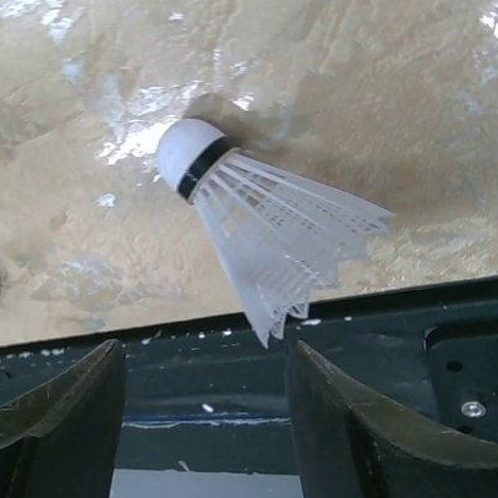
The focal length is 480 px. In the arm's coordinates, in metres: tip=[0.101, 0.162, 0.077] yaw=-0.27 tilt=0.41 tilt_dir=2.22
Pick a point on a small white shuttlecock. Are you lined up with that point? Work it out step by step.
Small white shuttlecock: pixel (282, 228)
Spot straight below the gripper: (259, 244)
Gap right in the picture ≈ 0.015 m
Gap up in the picture ≈ 0.030 m
Picture right, in the arm's axes = (cos(yaw), sin(yaw)) = (cos(-0.27), sin(-0.27)) = (0.964, -0.267)
Picture up, in the arm's axes = (-sin(yaw), cos(yaw)) = (0.267, 0.964)
Move = gap right × picture right + gap up × picture up = 0.015 × (0.964, -0.267) + 0.030 × (0.267, 0.964) = (0.022, 0.025) m
Goal = tip + move = (0.101, 0.162) + (0.022, 0.025) = (0.123, 0.187) m
Distance to move = √(0.022² + 0.025²) = 0.033 m
Lined up (within 0.02 m)? 0.033 ≥ 0.02, so no
